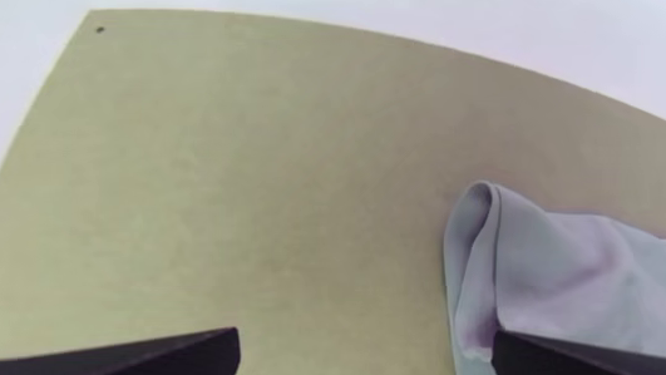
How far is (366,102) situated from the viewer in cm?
27.6

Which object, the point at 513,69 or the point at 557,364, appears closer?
the point at 557,364

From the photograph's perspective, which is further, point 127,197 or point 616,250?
point 616,250

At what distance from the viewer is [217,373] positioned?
0.291 feet

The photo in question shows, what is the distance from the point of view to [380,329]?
0.667 feet

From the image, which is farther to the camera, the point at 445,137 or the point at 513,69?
the point at 513,69

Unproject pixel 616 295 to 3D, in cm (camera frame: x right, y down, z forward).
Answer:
(18.2, 6.7, 23.0)

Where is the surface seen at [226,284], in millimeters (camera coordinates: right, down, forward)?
(-53, 46, 204)

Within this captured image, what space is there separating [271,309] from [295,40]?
18.9 cm

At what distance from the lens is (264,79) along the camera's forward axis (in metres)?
0.27

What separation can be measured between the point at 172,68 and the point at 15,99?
0.799 ft

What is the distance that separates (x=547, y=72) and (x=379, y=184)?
8.40 inches

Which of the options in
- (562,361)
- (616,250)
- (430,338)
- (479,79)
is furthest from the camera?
(479,79)

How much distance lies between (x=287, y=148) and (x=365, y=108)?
59 millimetres

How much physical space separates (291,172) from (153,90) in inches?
4.30

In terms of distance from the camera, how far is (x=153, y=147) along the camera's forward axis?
23.7 cm

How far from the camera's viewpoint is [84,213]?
0.693ft

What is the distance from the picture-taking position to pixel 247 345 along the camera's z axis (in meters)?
0.19

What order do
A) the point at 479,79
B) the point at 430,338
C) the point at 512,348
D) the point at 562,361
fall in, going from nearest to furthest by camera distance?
the point at 562,361, the point at 512,348, the point at 430,338, the point at 479,79

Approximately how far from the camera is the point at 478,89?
30.1cm

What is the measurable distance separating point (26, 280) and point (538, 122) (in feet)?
1.15

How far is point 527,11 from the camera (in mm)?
292

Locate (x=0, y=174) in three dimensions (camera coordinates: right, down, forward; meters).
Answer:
(-0.211, -0.014, 0.215)
